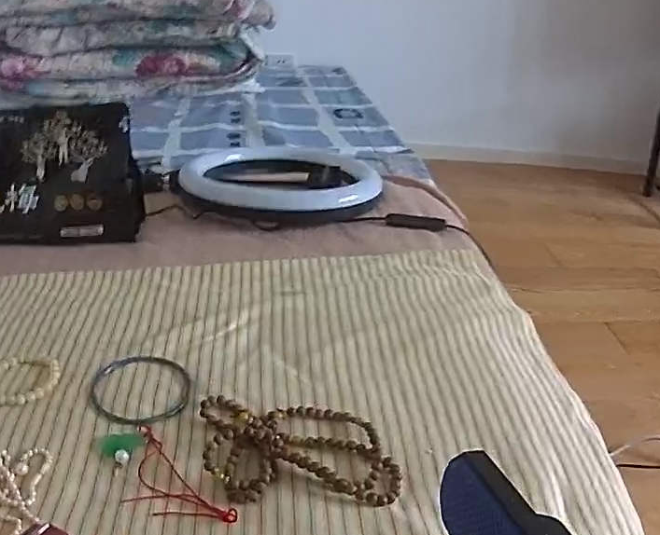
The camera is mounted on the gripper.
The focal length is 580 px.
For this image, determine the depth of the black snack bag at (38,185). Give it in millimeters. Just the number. 547
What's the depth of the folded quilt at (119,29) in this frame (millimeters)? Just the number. 1172
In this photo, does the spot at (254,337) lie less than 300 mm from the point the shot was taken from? no
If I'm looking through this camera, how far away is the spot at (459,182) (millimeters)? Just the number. 1759
